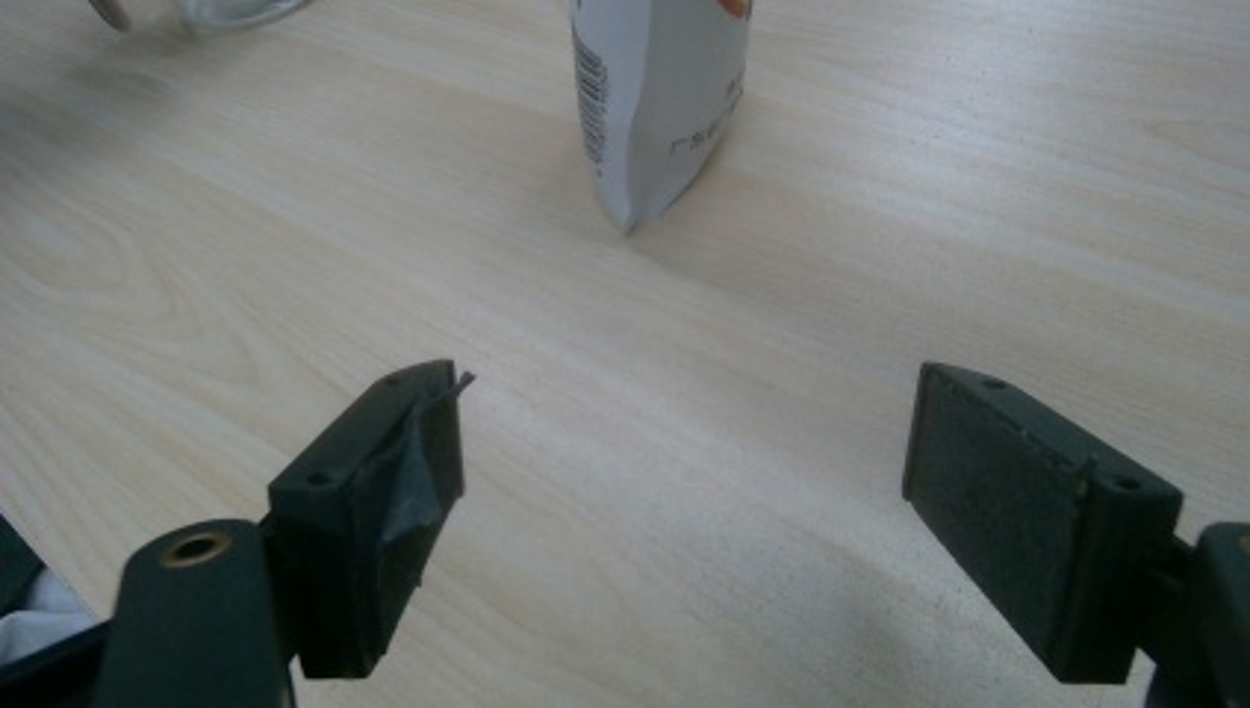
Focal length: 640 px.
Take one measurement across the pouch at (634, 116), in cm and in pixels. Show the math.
Real size ≈ 4.0 cm
Endpoints: (582, 116), (729, 116)
Apparent size = 729 - 582 = 147 px
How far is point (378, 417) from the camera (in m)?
0.078
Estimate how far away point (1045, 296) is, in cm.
15.8
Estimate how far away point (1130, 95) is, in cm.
19.0
